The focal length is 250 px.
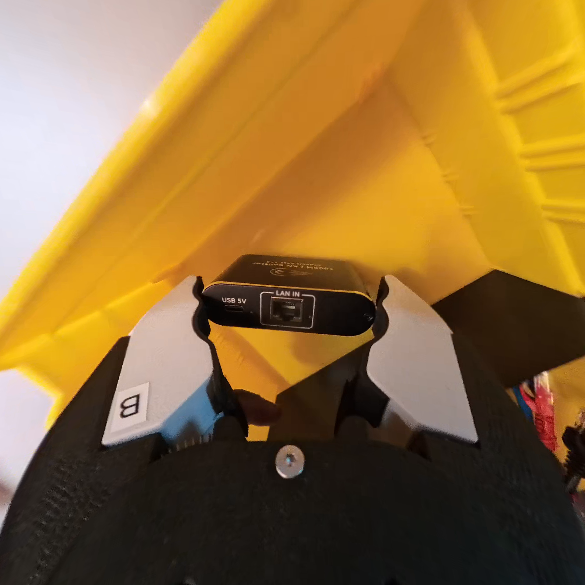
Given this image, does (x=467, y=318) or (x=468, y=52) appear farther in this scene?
(x=467, y=318)

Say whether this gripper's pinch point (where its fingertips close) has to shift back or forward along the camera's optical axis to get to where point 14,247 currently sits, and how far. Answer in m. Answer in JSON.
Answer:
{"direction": "forward", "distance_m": 0.038}

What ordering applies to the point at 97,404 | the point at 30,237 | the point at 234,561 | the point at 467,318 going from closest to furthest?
the point at 234,561 < the point at 97,404 < the point at 467,318 < the point at 30,237

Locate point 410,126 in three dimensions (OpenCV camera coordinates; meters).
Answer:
(0.064, -0.090, 0.133)

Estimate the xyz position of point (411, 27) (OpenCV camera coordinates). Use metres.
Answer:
(0.046, -0.102, 0.095)

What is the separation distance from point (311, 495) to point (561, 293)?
147 millimetres

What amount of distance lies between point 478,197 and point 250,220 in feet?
0.42

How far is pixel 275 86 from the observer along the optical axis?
7.0 cm

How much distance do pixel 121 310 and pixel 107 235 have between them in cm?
8.2

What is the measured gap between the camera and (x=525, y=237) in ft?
0.38

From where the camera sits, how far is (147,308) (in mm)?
156

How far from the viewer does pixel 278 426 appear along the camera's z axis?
0.18 m

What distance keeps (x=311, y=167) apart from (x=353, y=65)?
0.05m

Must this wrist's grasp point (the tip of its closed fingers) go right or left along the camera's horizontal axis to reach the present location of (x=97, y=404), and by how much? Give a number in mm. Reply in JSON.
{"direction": "left", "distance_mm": 50}

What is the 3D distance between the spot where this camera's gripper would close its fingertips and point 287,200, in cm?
4.8

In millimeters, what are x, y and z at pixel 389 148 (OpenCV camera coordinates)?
(54, -81, 138)

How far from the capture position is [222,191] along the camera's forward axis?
114 millimetres

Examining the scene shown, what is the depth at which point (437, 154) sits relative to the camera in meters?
0.13

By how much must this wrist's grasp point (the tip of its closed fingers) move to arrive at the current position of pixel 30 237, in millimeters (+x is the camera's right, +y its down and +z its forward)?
(-189, -30, 34)

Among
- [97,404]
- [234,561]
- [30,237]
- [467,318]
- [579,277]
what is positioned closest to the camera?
[234,561]

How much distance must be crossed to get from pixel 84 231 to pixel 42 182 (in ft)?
0.51

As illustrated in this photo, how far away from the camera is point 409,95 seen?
12.3 centimetres

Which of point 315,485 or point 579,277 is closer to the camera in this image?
point 315,485

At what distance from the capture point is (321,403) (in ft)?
0.55

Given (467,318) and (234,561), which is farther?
(467,318)

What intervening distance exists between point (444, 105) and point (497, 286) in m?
0.10

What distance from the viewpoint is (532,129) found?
8.2 centimetres
